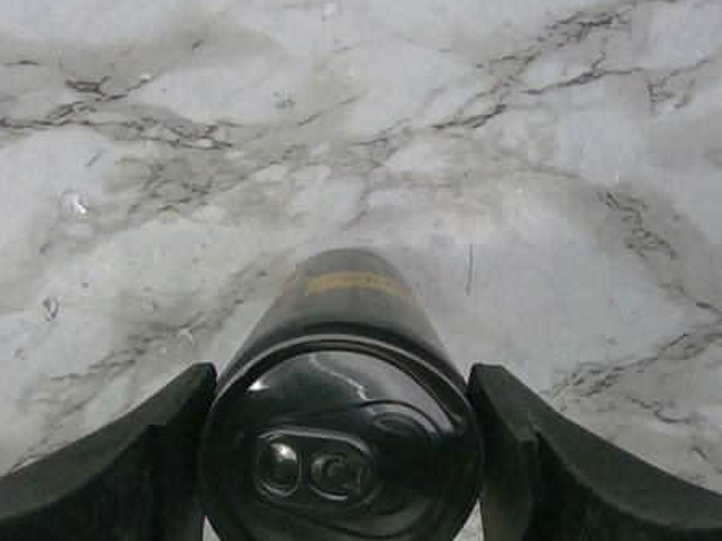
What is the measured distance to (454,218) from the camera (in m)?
0.265

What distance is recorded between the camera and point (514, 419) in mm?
109

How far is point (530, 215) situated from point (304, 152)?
0.319ft

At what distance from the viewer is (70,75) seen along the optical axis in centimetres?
26.5

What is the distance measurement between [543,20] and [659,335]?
140 millimetres

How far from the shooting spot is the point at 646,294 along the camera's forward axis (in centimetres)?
26.5

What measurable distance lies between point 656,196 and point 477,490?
7.46 inches

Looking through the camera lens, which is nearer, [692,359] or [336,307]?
[336,307]

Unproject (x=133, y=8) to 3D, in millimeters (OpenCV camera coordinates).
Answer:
(-92, -106, 263)

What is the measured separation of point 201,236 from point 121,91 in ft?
0.220

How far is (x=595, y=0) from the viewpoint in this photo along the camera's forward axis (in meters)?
0.260

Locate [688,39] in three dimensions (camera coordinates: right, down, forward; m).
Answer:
(0.135, -0.095, 0.260)

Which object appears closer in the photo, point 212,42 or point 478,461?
point 478,461

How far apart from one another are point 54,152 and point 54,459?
207mm

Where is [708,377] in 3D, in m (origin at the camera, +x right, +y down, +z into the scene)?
(0.150, 0.046, 0.267)

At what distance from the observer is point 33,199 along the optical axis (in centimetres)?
26.8

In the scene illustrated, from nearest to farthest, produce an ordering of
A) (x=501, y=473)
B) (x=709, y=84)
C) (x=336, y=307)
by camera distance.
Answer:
(x=501, y=473) < (x=336, y=307) < (x=709, y=84)

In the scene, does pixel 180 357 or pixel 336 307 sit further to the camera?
pixel 180 357

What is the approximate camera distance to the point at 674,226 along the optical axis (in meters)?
0.264

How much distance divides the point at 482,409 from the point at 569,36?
0.191 meters

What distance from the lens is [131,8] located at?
263mm

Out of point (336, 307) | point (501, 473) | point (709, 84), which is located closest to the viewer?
point (501, 473)

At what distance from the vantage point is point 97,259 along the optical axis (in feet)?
0.880
